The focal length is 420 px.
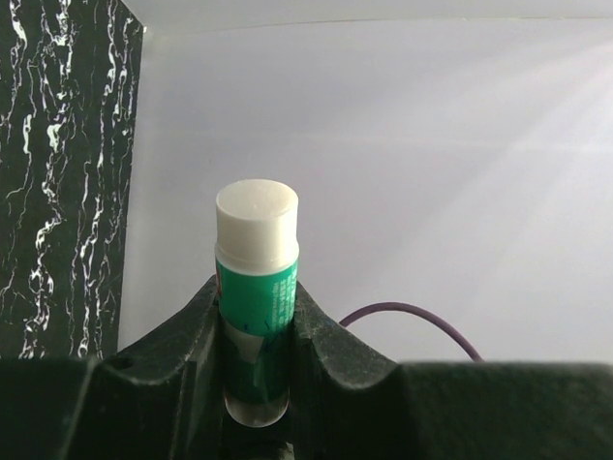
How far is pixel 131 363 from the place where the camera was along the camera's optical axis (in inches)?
2.78

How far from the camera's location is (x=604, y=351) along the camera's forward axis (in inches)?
28.75

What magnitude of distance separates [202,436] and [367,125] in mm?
766

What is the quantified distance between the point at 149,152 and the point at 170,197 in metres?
0.11

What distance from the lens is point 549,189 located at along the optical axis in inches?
29.69

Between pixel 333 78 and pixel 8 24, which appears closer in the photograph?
pixel 8 24

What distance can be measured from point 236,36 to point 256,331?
0.87 m

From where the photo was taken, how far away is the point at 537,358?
74.1 cm

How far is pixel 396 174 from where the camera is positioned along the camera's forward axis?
787 mm

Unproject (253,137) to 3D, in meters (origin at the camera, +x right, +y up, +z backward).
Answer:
(-0.107, 0.184, -0.825)

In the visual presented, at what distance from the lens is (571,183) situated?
750 millimetres

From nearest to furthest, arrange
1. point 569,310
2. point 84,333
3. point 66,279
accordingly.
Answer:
point 66,279
point 84,333
point 569,310

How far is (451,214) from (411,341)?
0.24 metres

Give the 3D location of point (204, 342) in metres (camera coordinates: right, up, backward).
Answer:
(-0.022, -0.024, -0.087)

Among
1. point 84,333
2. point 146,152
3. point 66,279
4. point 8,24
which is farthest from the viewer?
point 146,152

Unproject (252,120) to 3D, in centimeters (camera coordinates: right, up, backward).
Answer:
(-11.0, 21.7, -82.7)

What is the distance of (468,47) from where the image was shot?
78.8 cm

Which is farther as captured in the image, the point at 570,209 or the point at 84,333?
the point at 570,209

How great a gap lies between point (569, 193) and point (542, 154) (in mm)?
78

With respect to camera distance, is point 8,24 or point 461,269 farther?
point 461,269

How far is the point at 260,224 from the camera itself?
0.08 metres

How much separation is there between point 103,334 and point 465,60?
2.728 feet

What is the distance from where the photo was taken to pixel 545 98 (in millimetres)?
766
